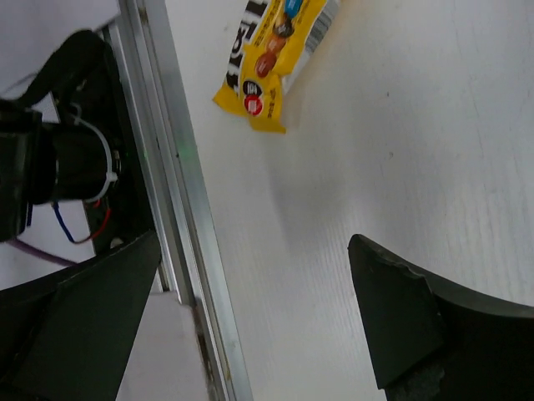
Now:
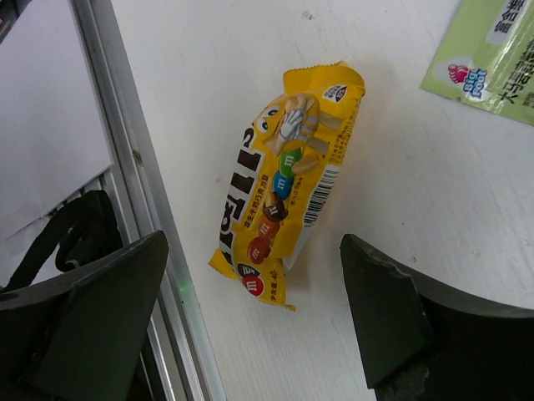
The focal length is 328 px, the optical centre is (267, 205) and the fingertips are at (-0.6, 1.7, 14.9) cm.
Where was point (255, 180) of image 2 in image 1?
[268, 5]
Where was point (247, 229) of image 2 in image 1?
[256, 47]
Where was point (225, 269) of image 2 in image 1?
[228, 104]
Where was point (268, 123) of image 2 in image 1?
out of view
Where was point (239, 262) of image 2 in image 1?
[245, 80]
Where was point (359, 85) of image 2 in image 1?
out of view
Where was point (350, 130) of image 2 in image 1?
out of view
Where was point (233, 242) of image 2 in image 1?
[242, 61]
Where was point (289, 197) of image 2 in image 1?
[297, 16]
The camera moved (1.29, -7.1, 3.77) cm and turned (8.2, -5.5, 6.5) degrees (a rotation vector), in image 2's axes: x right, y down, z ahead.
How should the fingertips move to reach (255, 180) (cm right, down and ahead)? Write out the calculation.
Match in image 1: (268, 5)
Lens distortion: small
Corrected for the turn = (268, 5) rotated by (-8.2, 5.5, -6.5) degrees = (280, 64)
Disparity in y = 64 − 180 = -116 px
Pixels from centre = 64 − 205 = -141 px
Depth = (focal length × move down − pixels from centre × move ahead) ÷ disparity = (328 × (-7.1) − (-141) × 3.77) ÷ (-116) = (-2328.8 − (-531.57)) ÷ (-116) = -1797.23 ÷ (-116) = 15.5 cm
Right of the camera = (x − centre x) × depth ÷ focal length = (255 − 267) × 15.5 ÷ 328 = -0.6 cm
Down from the camera = (y − centre y) × depth ÷ focal length = (180 − 205) × 15.5 ÷ 328 = -1.2 cm
Offset = (right, down, depth) − fingertips = (-0.6, -1.2, 15.5) − (-0.6, 1.7, 14.9) = (0.0, -2.9, 0.6) cm
Between the fingers? no
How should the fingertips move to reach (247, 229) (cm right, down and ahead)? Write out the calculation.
Match in image 1: (256, 47)
Lens distortion: small
Corrected for the turn = (256, 47) rotated by (-8.2, 5.5, -6.5) degrees = (273, 102)
Disparity in y = 102 − 229 = -127 px
Pixels from centre = 102 − 205 = -103 px
Depth = (focal length × move down − pixels from centre × move ahead) ÷ disparity = (328 × (-7.1) − (-103) × 3.77) ÷ (-127) = (-2328.8 − (-388.31)) ÷ (-127) = -1940.49 ÷ (-127) = 15.3 cm
Right of the camera = (x − centre x) × depth ÷ focal length = (247 − 267) × 15.3 ÷ 328 = -0.9 cm
Down from the camera = (y − centre y) × depth ÷ focal length = (229 − 205) × 15.3 ÷ 328 = 1.1 cm
Offset = (right, down, depth) − fingertips = (-0.9, 1.1, 15.3) − (-0.6, 1.7, 14.9) = (-0.3, -0.6, 0.4) cm
Between the fingers? maybe
